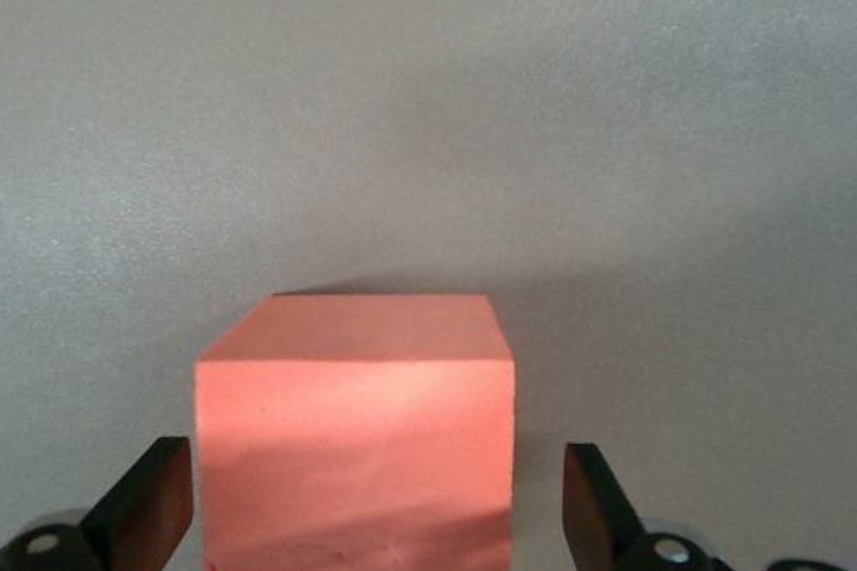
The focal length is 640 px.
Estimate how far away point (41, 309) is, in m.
0.179
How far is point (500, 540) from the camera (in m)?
0.125
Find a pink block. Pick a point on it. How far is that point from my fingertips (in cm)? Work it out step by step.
Where the fingertips would meet: pixel (378, 474), depth ≈ 16.4 cm
Pink block: pixel (356, 415), depth ≈ 12.2 cm
Ahead = object depth - fingertip depth = 12.2 - 16.4 = -4.2 cm
Right of the fingertips ≈ -0.1 cm
Down from the fingertips ≈ -2.8 cm
Total distance = sqrt(ahead^2 + right^2 + down^2) = sqrt((-4.2)^2 + (-0.1)^2 + (-2.8)^2) = 5.0 cm
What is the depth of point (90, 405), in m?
0.182
